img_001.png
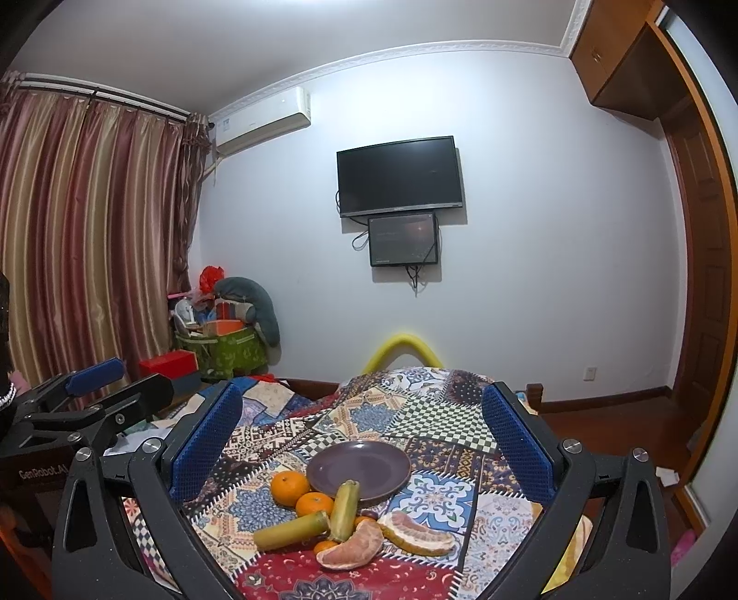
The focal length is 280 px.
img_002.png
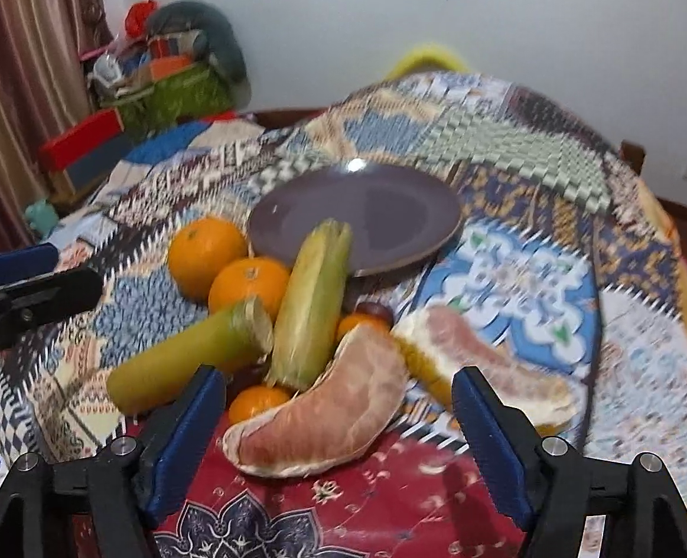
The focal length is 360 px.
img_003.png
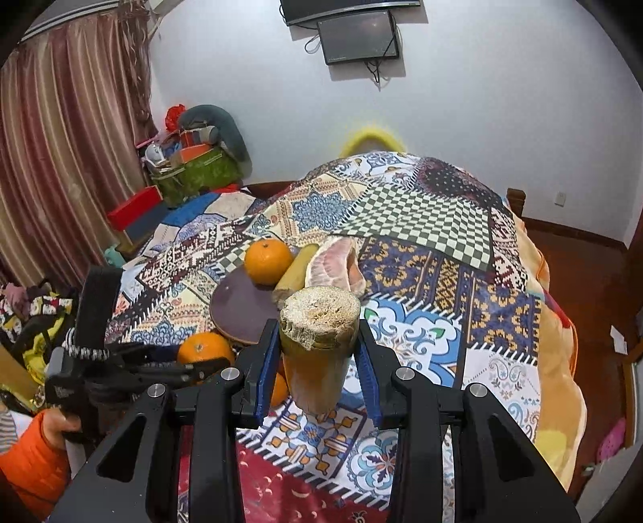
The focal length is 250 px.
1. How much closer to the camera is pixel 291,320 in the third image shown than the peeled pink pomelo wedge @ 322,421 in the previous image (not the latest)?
0.06m
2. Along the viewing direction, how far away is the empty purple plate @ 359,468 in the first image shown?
~0.49m
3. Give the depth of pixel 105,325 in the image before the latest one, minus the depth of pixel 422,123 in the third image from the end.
-1.23m
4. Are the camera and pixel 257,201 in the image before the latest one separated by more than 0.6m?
no
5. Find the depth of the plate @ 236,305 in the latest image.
~0.31m
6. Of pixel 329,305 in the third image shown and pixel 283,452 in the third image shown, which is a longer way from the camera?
pixel 283,452 in the third image shown
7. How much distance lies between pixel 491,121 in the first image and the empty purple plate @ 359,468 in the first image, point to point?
~1.85m
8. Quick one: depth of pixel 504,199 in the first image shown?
~1.41m
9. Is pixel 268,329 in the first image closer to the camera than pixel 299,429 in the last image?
no
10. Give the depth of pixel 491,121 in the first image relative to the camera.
~1.34m
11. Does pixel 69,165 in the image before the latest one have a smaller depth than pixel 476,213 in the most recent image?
no
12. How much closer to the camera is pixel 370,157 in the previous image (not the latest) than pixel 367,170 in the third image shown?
0.08m
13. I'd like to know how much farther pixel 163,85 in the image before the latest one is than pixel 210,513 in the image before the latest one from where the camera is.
~1.13m
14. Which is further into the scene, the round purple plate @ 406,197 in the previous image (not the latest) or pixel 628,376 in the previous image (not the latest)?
the round purple plate @ 406,197 in the previous image (not the latest)
